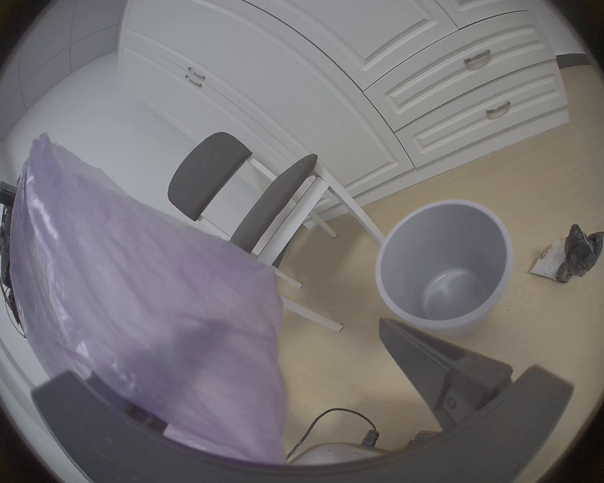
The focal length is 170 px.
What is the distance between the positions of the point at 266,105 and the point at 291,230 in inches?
22.22

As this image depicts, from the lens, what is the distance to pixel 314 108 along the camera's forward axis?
0.535 m

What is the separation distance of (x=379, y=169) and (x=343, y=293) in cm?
54.1

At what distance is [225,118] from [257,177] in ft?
1.234

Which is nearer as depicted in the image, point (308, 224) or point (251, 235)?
point (251, 235)

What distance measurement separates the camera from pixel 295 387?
0.511m

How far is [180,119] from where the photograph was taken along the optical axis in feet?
2.297

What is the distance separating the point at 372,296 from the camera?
1.747ft

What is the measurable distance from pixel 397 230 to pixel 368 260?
34.4 centimetres

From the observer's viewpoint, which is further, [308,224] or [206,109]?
[308,224]

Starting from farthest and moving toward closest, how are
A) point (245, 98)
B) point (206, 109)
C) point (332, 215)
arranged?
1. point (332, 215)
2. point (206, 109)
3. point (245, 98)

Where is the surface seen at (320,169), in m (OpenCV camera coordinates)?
(0.048, -0.185, 0.414)

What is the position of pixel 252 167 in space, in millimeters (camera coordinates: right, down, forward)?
(-280, -417, 886)

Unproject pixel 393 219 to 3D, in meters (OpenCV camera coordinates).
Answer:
(0.382, -0.090, 0.656)

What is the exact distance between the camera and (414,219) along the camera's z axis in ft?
0.997

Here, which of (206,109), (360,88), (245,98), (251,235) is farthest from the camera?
(206,109)

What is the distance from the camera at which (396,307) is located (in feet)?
0.756

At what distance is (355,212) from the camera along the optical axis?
0.483m

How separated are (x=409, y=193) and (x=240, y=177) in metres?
1.084

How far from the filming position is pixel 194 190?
0.599m

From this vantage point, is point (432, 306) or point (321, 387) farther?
point (321, 387)

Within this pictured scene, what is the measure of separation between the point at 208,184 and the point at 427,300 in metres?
0.846

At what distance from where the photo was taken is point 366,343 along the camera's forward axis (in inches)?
17.58
